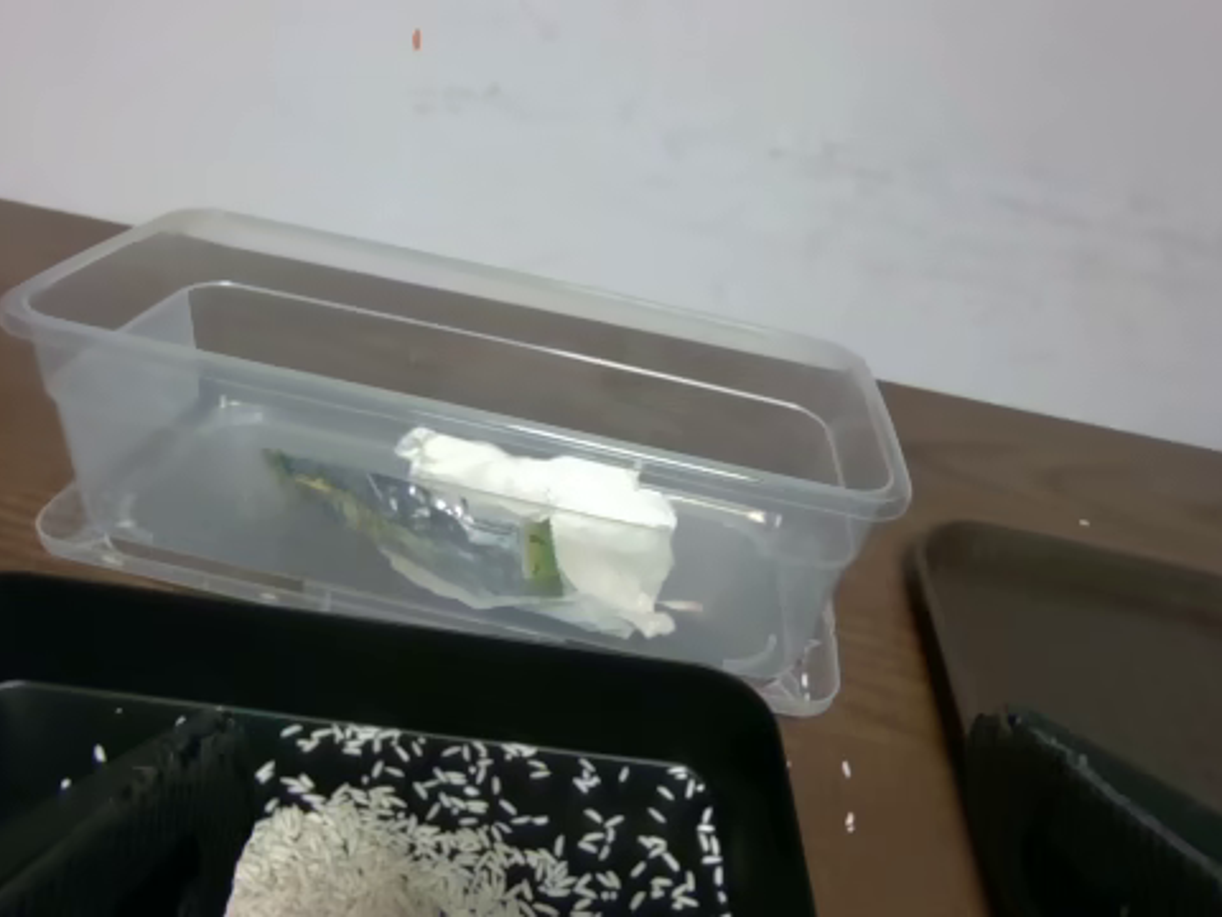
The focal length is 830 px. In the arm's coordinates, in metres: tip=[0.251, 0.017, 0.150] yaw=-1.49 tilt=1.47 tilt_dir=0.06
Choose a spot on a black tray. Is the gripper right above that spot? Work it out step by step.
Black tray: at (16, 671)
Where the gripper would land: below the picture
Error right in the picture ≈ -0.166 m
Error up in the picture ≈ 0.128 m
Picture right, in the arm's axes = (cos(yaw), sin(yaw)) = (cos(-1.49), sin(-1.49)) = (0.081, -0.997)
Picture up, in the arm's axes = (-sin(yaw), cos(yaw)) = (0.997, 0.081)
Move = error right · picture right + error up · picture up = -0.166 · (0.081, -0.997) + 0.128 · (0.997, 0.081) = (0.114, 0.176) m
Goal = tip + move = (0.251, 0.017) + (0.114, 0.176) = (0.365, 0.193) m
Distance to move = √(0.114² + 0.176²) = 0.210 m
Lined up (within 0.02 m)? 0.210 ≥ 0.02, so no
